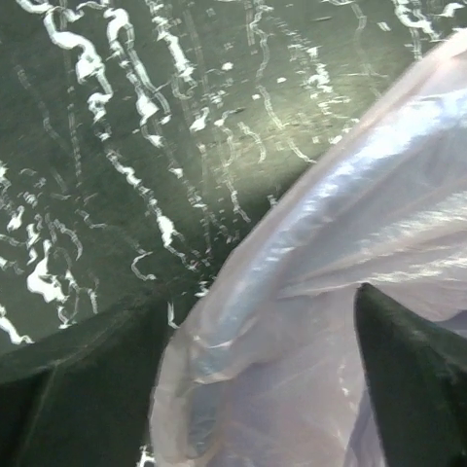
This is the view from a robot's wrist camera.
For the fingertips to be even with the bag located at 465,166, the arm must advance 0.010 meters.
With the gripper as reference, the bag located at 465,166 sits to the right.
